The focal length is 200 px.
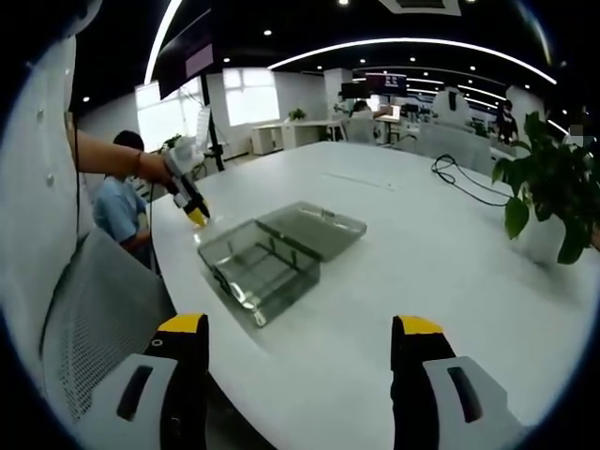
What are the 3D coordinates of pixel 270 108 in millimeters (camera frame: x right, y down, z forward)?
(-872, -3520, 4947)

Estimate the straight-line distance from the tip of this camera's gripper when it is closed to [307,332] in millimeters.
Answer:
101

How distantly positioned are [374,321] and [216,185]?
0.713 m

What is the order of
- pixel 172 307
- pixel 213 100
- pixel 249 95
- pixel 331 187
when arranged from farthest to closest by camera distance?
pixel 249 95 > pixel 213 100 > pixel 331 187 > pixel 172 307

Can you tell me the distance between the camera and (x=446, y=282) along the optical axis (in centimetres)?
23.1

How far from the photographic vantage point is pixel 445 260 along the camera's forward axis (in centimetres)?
26.9

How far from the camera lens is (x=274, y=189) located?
1.917 feet

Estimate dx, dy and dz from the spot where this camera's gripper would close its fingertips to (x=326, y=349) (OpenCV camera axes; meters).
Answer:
(0.025, 0.069, 0.062)

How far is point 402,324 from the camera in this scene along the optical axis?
9.6 centimetres

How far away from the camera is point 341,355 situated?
17.8cm

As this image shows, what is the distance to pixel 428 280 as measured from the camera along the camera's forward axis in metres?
0.243

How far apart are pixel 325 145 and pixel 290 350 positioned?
1.195 meters

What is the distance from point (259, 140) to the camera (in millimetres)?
4534

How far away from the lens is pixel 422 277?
9.84 inches

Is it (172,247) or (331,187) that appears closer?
(172,247)

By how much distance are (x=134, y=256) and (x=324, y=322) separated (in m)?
0.958

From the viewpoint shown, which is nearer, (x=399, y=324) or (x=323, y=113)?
(x=399, y=324)

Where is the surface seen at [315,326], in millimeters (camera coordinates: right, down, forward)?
(18, 115, 214)

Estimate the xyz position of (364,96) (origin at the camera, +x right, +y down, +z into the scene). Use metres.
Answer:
(1.148, -2.409, 2.860)

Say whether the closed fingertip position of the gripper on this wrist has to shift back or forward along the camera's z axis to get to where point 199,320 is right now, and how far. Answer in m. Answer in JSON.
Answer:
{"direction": "back", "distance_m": 0.024}

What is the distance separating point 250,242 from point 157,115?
5.103 meters

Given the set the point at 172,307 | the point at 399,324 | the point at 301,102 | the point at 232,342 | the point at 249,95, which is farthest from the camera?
the point at 301,102

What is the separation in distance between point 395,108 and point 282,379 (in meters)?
3.032

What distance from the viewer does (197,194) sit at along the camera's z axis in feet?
1.436

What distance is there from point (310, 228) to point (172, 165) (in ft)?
1.032

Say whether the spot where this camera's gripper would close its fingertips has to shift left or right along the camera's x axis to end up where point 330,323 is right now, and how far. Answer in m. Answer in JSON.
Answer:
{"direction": "right", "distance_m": 0.031}
